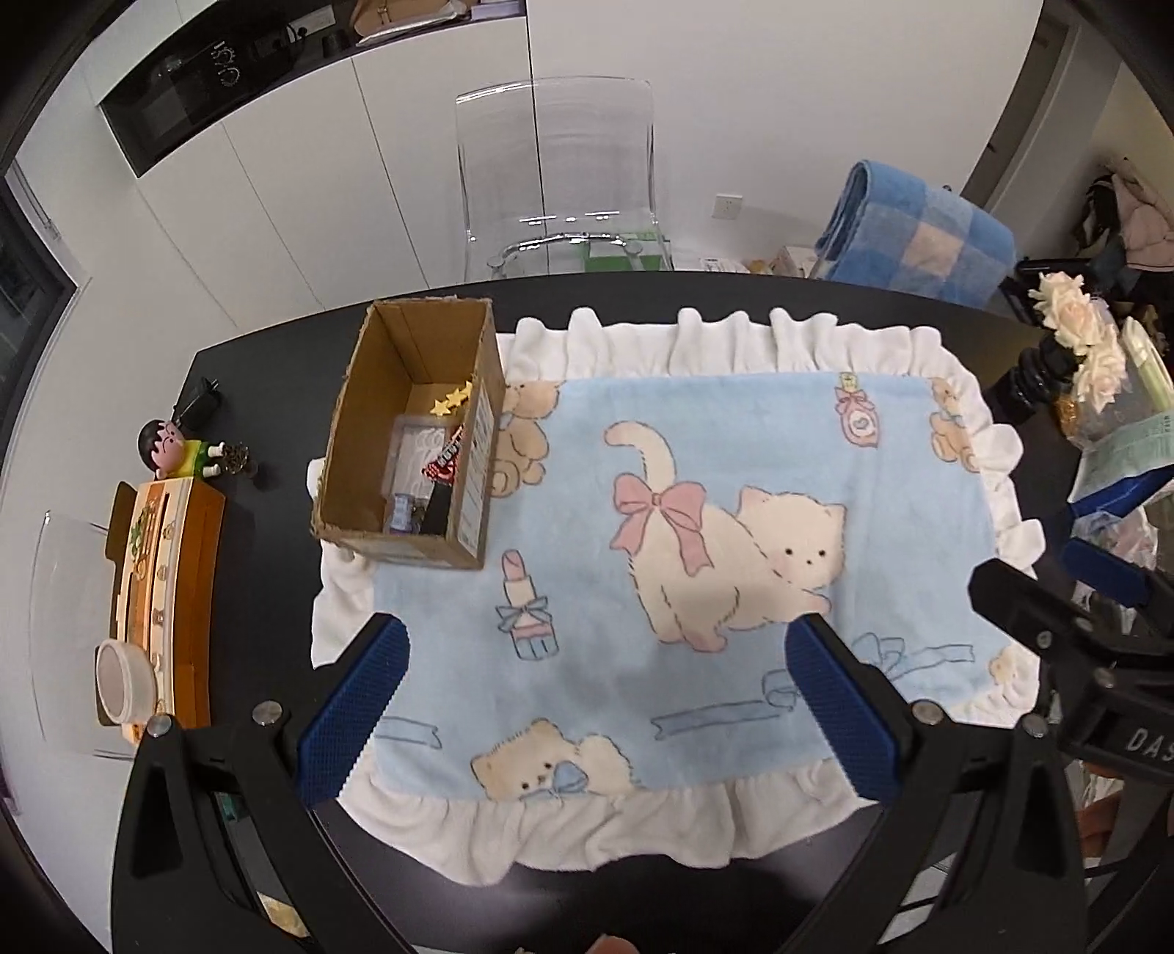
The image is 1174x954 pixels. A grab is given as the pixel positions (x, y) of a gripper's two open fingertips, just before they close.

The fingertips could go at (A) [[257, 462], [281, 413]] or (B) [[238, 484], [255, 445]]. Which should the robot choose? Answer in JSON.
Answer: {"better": "B", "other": "finger_hits_object"}

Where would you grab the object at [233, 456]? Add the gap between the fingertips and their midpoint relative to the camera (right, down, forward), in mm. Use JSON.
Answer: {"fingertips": [[233, 484], [256, 444]], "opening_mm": 57, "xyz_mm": [-420, -25, 415]}

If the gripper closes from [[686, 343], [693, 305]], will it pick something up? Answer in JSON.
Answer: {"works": false, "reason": "slips"}

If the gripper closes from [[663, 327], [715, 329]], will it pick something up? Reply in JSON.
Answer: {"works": true}

